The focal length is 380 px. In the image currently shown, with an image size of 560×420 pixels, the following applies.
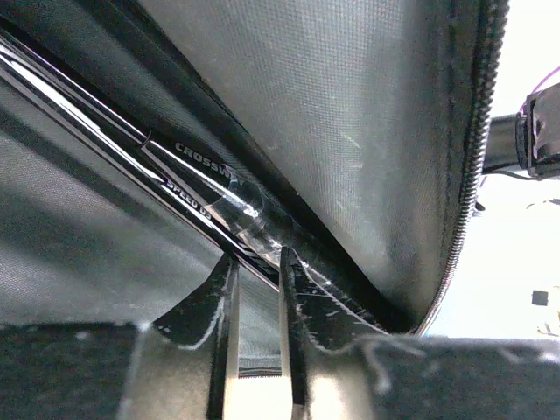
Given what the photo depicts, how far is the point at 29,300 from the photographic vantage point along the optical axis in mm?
145

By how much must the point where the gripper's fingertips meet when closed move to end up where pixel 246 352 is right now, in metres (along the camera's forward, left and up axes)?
(0.042, 0.009, -0.053)

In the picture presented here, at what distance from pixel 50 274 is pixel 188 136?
0.080 metres

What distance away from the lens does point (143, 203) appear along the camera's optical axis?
158 mm

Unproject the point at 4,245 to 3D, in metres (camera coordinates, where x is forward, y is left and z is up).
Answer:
(0.137, 0.105, -0.014)

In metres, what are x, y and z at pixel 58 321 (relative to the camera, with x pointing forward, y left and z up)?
(0.155, 0.094, -0.047)

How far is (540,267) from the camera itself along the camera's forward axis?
0.716m

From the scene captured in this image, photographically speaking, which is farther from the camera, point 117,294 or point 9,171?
point 117,294

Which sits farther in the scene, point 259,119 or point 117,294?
point 117,294

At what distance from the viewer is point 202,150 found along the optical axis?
0.463 feet

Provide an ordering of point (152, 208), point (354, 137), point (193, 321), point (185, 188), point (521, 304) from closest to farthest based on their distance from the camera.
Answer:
point (193, 321) → point (354, 137) → point (185, 188) → point (152, 208) → point (521, 304)

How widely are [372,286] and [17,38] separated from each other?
16.3 centimetres

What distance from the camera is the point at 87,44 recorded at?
123 millimetres

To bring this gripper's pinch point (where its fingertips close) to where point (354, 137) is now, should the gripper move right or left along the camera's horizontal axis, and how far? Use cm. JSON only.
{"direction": "right", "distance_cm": 3.0}

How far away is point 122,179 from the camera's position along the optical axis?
15.2 centimetres

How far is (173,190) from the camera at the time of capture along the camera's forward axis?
0.137 m

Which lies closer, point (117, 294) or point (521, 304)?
point (117, 294)

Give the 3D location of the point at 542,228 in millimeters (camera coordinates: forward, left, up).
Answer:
(710, -478, -34)

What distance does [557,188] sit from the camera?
0.723m

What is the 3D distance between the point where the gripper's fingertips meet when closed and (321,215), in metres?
0.030

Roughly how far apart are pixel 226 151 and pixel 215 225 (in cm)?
2.9

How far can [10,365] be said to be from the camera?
0.030 metres

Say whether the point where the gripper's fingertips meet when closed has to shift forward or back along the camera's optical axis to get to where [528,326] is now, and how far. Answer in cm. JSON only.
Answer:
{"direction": "forward", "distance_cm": 57.3}

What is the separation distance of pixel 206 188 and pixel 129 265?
55 millimetres

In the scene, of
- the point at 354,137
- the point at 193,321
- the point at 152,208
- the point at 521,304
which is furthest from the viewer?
the point at 521,304

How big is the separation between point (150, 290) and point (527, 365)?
0.160 m

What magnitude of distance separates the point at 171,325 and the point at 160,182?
2.85 inches
